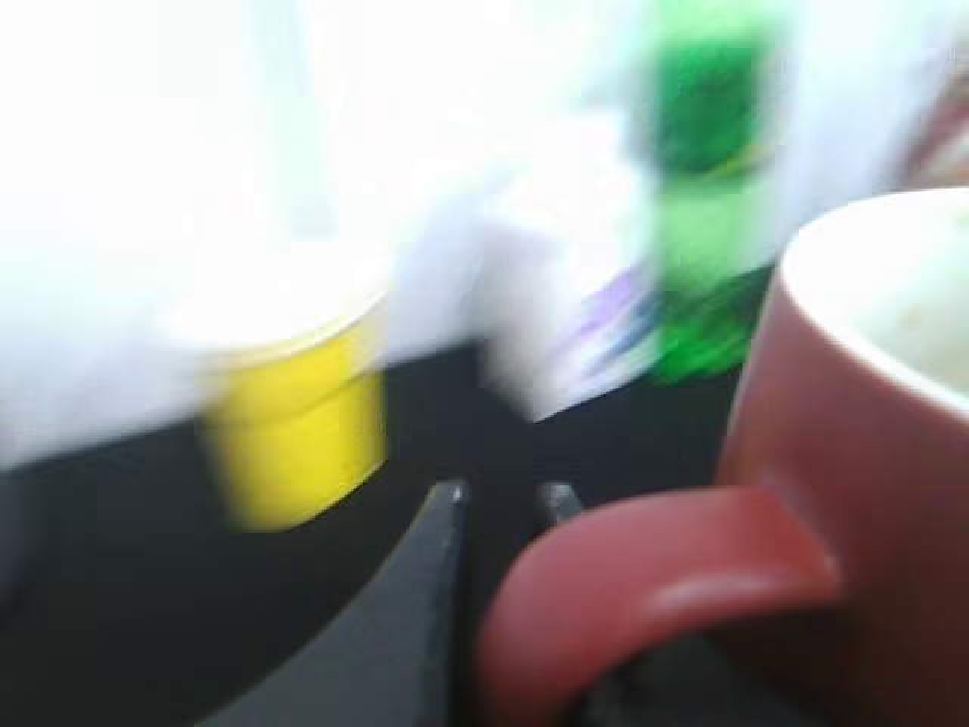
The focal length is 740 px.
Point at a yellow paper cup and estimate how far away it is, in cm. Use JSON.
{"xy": [294, 415], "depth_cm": 26.9}
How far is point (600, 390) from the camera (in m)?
0.35
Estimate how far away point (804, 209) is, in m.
0.51
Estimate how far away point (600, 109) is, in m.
0.41
